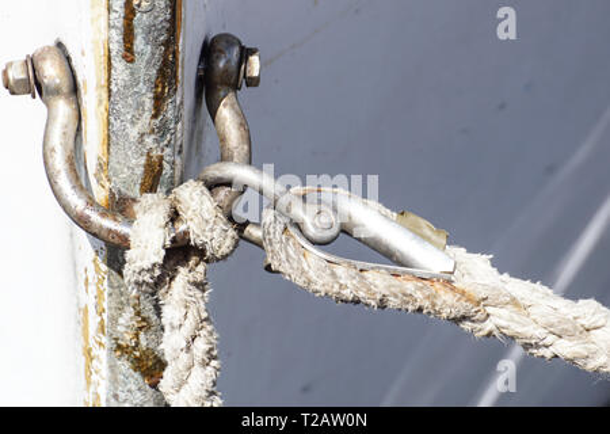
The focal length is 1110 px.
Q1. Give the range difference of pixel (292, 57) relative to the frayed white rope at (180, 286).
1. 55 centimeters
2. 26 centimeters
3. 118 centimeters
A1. 2.

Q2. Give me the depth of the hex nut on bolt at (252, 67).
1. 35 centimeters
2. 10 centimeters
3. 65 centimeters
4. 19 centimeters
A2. 3.

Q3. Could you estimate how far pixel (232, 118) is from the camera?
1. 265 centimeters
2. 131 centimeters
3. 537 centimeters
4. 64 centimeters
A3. 4.

